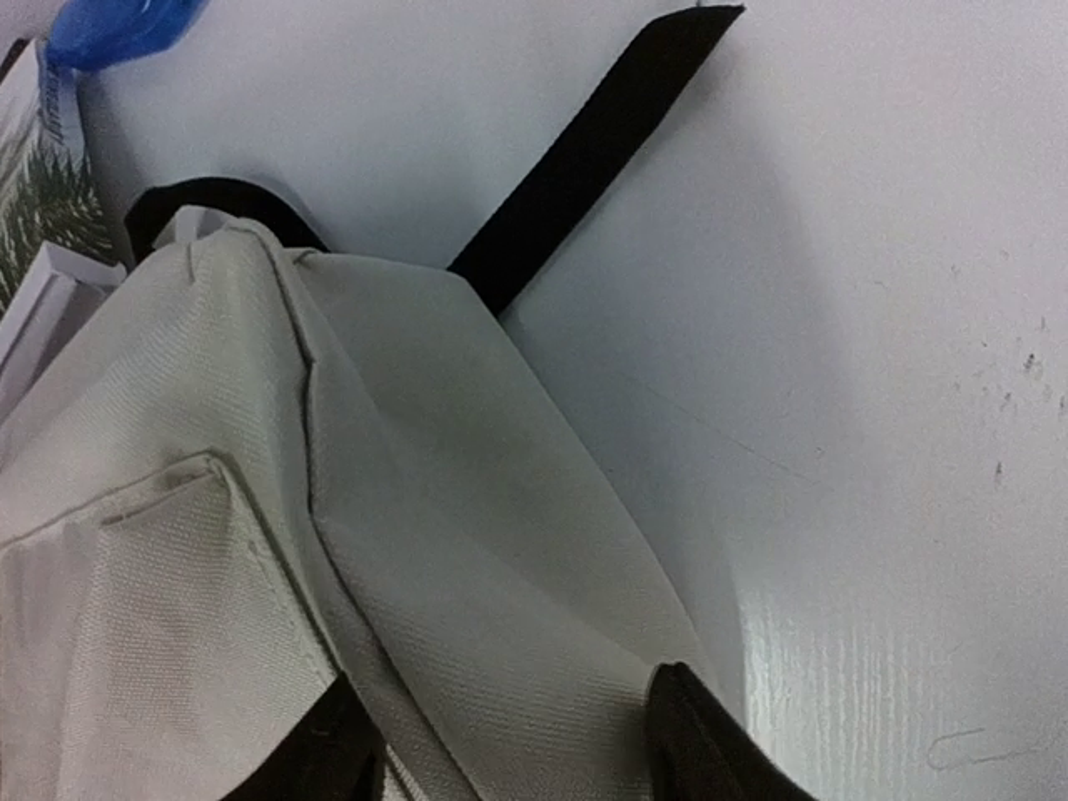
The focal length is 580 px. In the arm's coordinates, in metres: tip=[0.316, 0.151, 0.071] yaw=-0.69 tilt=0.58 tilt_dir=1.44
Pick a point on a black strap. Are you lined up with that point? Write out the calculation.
Black strap: at (584, 151)
Where the gripper would land: (534, 688)
Error right in the picture ≈ -0.005 m (measured parallel to the ground, though from here the point appears right of the landing spot)
Error up in the picture ≈ 0.129 m
Picture right, in the arm's axes = (cos(yaw), sin(yaw)) = (cos(-0.69), sin(-0.69)) = (0.771, -0.637)
Picture up, in the arm's axes = (-sin(yaw), cos(yaw)) = (0.637, 0.771)
Move = error right × picture right + error up × picture up = -0.005 × (0.771, -0.637) + 0.129 × (0.637, 0.771) = (0.078, 0.103) m
Target = tip + move = (0.316, 0.151) + (0.078, 0.103) = (0.394, 0.254) m
Distance to move = √(0.078² + 0.103²) = 0.129 m
Lined up (within 0.02 m)? 0.129 ≥ 0.02, so no
